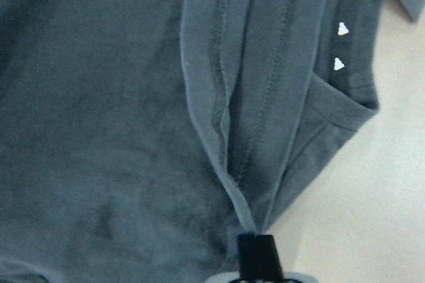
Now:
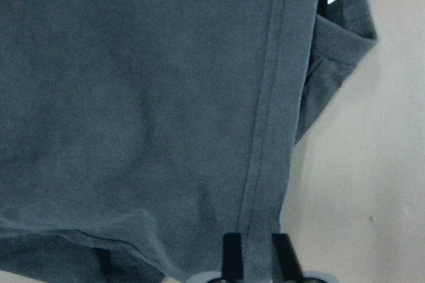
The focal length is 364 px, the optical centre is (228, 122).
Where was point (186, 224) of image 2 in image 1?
out of view
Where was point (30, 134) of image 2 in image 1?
out of view
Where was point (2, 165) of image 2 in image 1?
out of view
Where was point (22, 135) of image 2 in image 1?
out of view
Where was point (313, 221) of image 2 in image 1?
out of view
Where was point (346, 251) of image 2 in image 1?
out of view
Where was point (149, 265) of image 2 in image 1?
out of view
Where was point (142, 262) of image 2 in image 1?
out of view
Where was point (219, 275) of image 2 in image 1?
on the gripper
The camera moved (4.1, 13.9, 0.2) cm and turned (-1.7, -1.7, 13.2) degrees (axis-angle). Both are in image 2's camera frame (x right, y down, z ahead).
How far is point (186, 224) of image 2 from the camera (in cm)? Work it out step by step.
Same point in image 1: out of view, so can't triangulate
Depth: about 17.9 cm
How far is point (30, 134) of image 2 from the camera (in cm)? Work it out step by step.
Same point in image 1: out of view, so can't triangulate
Depth: about 18.0 cm
